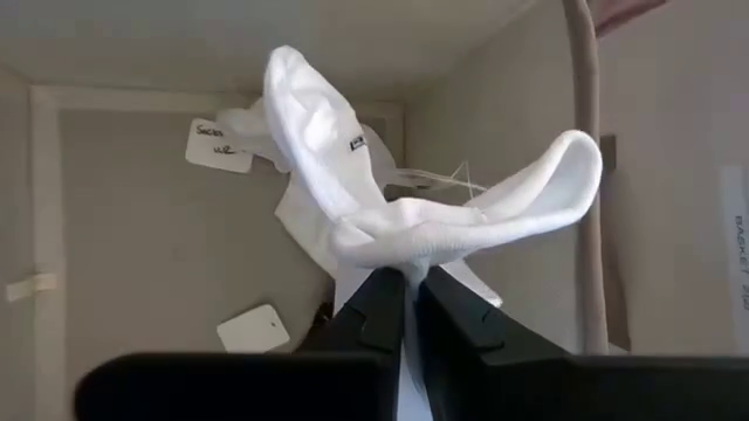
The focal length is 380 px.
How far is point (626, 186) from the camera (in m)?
0.26
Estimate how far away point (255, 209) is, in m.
0.30
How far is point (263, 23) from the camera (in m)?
0.21
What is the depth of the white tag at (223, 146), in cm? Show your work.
True size ≈ 4.8 cm
Endpoints: (189, 139), (250, 152)
Size in pixels = √((250 - 189)² + (152 - 139)²) = 62 px
Distance from the camera = focal length × true size / size in pixels = 380 × 4.8 / 62 = 29.4 cm
